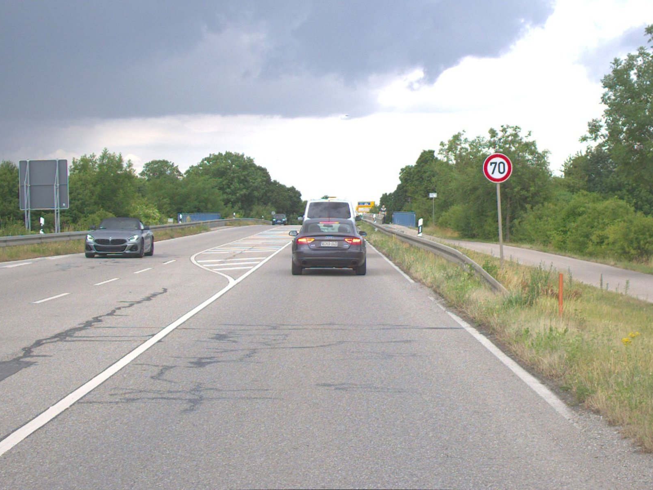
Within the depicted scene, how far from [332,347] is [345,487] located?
7997 millimetres

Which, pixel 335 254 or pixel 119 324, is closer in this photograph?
pixel 119 324

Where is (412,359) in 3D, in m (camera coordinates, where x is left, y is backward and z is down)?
(-0.89, -14.52, 1.19)

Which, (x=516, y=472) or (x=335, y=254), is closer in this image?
(x=516, y=472)

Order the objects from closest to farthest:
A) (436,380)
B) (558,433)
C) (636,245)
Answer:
(558,433)
(436,380)
(636,245)

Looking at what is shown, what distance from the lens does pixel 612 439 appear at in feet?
31.0

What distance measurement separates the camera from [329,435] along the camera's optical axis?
9.62 meters

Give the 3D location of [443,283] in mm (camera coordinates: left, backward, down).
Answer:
(-2341, -28051, 759)

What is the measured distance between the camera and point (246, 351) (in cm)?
1521

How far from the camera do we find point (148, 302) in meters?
23.3

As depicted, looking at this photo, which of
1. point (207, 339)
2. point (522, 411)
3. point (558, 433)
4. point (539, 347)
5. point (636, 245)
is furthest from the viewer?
point (636, 245)

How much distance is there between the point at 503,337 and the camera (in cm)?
1683

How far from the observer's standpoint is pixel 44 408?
430 inches

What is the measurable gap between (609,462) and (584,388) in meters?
2.85

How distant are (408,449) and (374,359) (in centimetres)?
555

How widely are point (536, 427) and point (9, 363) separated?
607 cm

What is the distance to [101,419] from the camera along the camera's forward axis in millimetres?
10306

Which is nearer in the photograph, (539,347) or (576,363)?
(576,363)

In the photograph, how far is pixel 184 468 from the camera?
8.34 m

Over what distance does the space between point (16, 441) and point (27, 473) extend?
1149mm

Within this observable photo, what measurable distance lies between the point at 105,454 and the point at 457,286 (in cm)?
1748

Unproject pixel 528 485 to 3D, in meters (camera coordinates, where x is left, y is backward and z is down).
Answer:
(-1.16, -8.02, 1.37)

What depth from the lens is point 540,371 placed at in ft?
44.2
